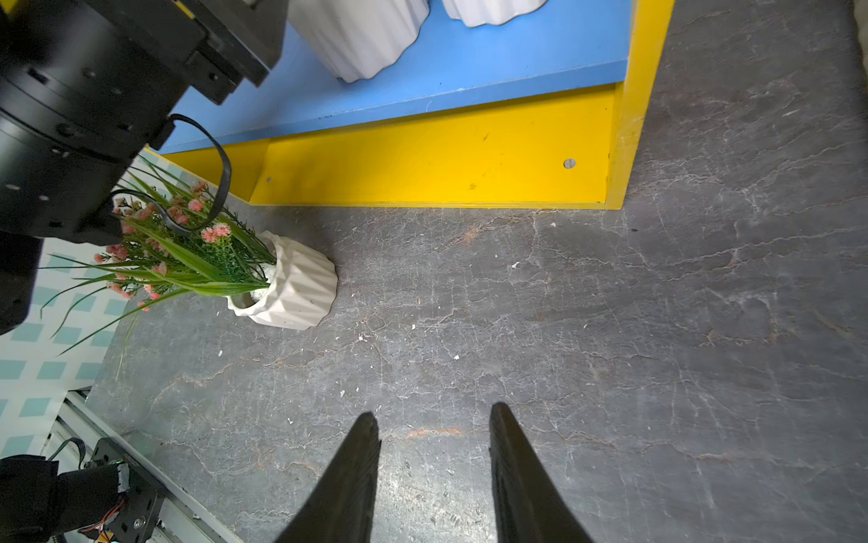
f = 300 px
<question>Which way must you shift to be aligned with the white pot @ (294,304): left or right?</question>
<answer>Pretty sure it's left.</answer>
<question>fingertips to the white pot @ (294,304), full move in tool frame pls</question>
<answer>Shift 140mm left, 89mm down and 202mm forward.</answer>
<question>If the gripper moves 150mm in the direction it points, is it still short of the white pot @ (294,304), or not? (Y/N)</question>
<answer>Y</answer>
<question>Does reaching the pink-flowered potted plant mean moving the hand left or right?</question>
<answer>Hmm, left.</answer>
